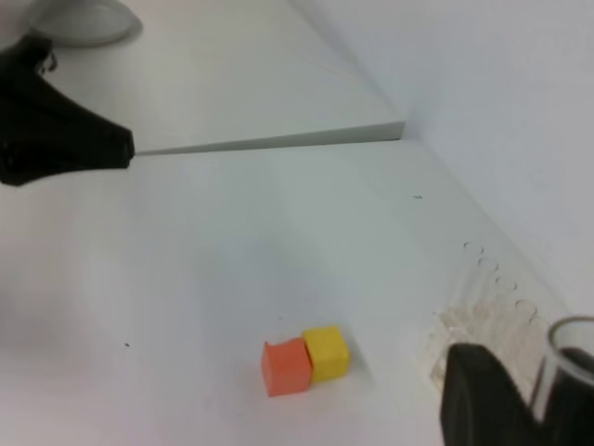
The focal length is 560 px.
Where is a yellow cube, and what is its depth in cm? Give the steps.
Position in the image: (327, 347)
Edge pixels: (321, 328), (333, 378)
Size in pixels = sqrt((333 - 321)^2 + (378 - 328)^2) = 51 px
Actual size ≈ 5.0 cm
Depth = focal length * actual size / size in pixels = 560 * 5.0 / 51 = 54.9 cm
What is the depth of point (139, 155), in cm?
78.9
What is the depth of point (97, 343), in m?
0.549
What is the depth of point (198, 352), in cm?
55.9
